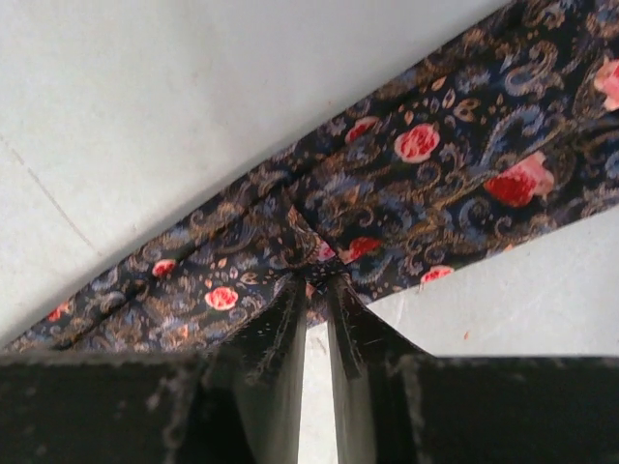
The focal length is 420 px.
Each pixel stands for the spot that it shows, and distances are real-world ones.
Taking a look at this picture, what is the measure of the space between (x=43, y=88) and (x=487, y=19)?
0.128 m

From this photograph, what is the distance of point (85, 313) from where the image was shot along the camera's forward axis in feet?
0.561

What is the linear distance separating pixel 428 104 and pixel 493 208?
4.0 centimetres

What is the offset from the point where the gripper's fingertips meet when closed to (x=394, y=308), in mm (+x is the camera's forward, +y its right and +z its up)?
(12, 31, -12)

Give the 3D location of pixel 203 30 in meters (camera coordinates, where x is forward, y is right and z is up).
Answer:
(0.113, -0.029, 0.055)

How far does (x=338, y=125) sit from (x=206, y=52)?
4.2 cm

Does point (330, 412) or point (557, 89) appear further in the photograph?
point (330, 412)

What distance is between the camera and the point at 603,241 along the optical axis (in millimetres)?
138

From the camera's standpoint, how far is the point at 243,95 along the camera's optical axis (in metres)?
0.122

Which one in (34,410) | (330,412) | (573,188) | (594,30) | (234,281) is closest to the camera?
(34,410)

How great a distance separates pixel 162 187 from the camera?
140 mm

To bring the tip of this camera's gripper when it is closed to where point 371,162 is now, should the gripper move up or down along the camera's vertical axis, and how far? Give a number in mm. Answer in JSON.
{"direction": "up", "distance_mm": 39}

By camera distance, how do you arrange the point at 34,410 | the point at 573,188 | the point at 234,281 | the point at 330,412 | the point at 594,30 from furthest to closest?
1. the point at 330,412
2. the point at 234,281
3. the point at 573,188
4. the point at 594,30
5. the point at 34,410

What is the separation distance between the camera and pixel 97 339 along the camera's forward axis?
17.6 cm

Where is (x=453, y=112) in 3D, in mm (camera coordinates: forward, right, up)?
(117, 41, 34)

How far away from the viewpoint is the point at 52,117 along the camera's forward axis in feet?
0.426

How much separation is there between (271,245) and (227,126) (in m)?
0.042

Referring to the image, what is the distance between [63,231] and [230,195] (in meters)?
0.067

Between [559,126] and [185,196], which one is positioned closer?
[559,126]

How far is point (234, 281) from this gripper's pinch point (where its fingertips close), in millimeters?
29

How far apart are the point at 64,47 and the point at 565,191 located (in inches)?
6.08

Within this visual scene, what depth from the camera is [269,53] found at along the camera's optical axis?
115mm

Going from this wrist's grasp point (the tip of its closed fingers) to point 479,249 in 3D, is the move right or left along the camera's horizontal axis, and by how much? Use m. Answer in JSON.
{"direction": "right", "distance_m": 0.055}

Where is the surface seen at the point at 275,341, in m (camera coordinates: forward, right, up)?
(0.097, -0.008, -0.025)

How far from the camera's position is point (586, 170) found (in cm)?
12.3

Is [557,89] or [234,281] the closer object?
[557,89]

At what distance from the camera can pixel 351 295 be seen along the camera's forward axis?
12.3cm
